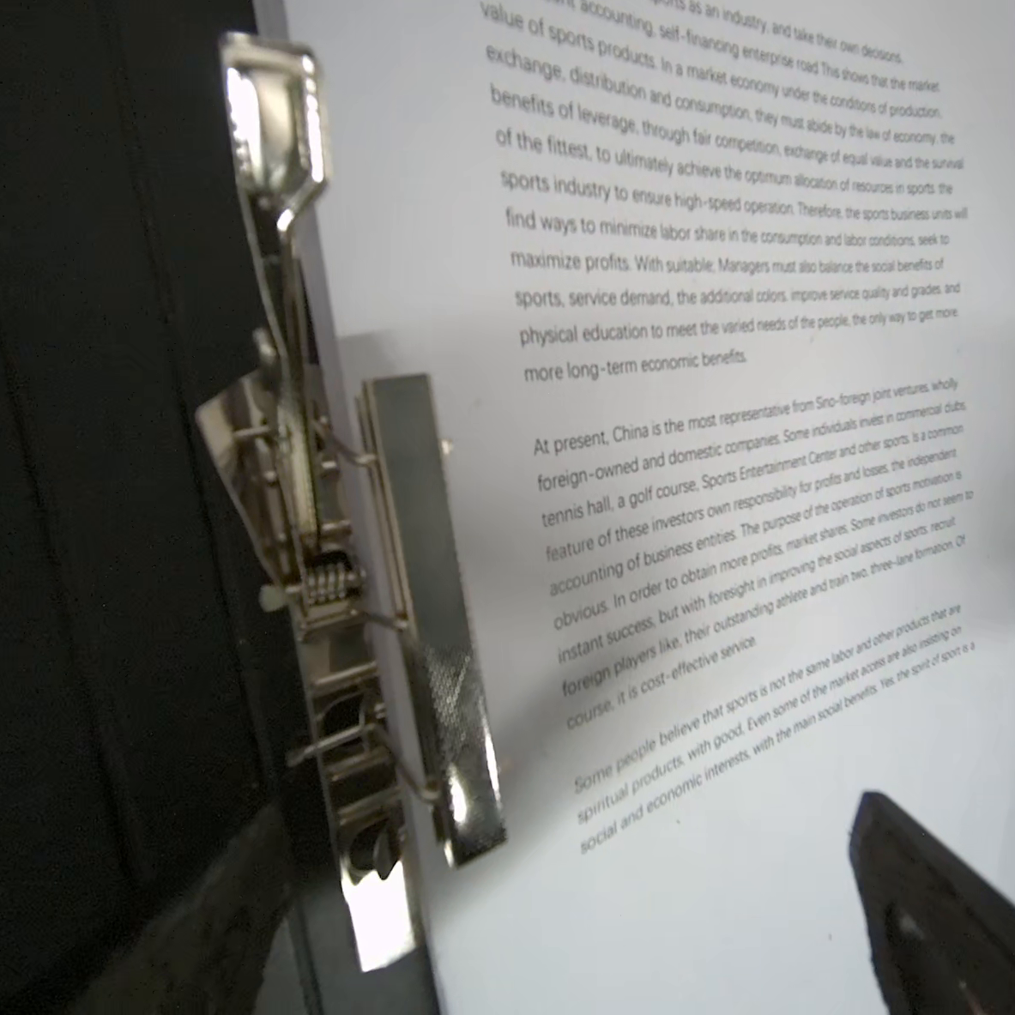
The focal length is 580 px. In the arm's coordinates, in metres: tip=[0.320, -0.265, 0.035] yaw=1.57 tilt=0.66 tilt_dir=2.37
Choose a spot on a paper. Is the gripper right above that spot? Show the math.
Paper: pixel (674, 212)
Going straight down, the gripper lands at: (502, 770)
Error right in the picture ≈ 0.040 m
Error up in the picture ≈ 0.110 m
Picture right, in the arm's axes = (cos(yaw), sin(yaw)) = (cos(1.57), sin(1.57)) = (0.001, 1.000)
Picture up, in the arm's axes = (-sin(yaw), cos(yaw)) = (-1.000, 0.001)
Move = error right × picture right + error up × picture up = 0.040 × (0.001, 1.000) + 0.110 × (-1.000, 0.001) = (-0.110, 0.040) m
Target = tip + move = (0.320, -0.265) + (-0.110, 0.040) = (0.210, -0.225) m
Distance to move = √((-0.110)² + 0.040²) = 0.117 m
Lined up (within 0.02 m)? 0.117 ≥ 0.02, so no
